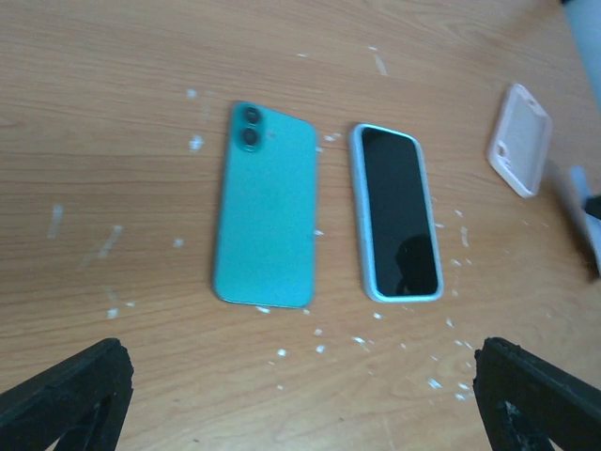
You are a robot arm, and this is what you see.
Operator: Teleop check — nudging the hand 0.4 m forward, would it still be short of the teal phone located at (266, 234)?
Options: No | Yes
Robot: No
Operator: Check whether the end effector's approach axis comes within 0.03 m of the teal phone located at (266, 234).
Options: No | Yes
Robot: No
